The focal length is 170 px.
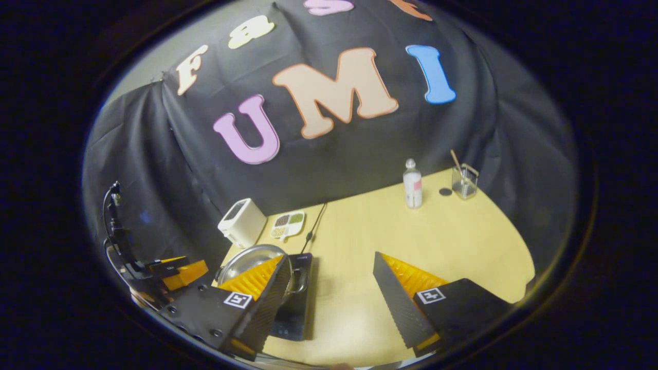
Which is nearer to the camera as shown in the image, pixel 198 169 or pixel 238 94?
pixel 238 94

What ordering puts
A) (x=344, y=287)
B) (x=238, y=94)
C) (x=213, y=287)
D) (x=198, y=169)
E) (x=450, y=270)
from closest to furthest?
(x=213, y=287)
(x=450, y=270)
(x=344, y=287)
(x=238, y=94)
(x=198, y=169)

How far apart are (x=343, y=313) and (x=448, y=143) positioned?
77.0 centimetres

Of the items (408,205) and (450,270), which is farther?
(408,205)

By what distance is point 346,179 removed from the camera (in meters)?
0.670

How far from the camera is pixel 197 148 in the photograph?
1.972ft

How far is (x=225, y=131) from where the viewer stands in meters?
0.556

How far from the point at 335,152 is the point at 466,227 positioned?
53.9 cm

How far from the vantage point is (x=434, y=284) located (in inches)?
2.94

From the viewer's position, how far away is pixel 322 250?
0.524 meters

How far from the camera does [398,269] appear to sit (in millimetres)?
105

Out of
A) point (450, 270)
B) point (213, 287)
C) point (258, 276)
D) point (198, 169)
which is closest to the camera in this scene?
point (213, 287)

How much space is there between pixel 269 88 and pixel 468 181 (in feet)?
2.523

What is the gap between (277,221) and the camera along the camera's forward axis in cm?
74.8

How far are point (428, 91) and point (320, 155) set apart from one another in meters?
0.512

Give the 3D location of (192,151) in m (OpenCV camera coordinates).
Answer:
(-0.707, -0.221, 0.610)

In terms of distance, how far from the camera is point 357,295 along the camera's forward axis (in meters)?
0.331

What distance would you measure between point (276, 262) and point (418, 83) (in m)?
0.676

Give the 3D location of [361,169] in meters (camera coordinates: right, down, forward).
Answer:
(0.125, -0.087, 0.641)

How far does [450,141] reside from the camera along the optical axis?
0.530 m

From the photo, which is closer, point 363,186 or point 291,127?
point 291,127

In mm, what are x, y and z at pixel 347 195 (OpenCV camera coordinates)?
(77, 29, 719)

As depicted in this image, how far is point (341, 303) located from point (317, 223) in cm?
38.5
